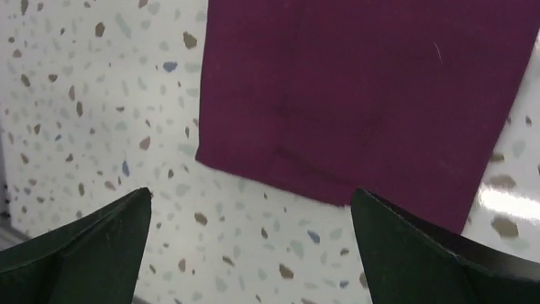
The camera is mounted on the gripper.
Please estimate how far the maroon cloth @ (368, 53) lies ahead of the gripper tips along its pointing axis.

The forward distance from the fingertips along the gripper's axis to the maroon cloth @ (368, 53) is 15.4cm.

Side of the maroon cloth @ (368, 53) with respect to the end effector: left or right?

With respect to the fingers, the maroon cloth @ (368, 53) is located on the right.

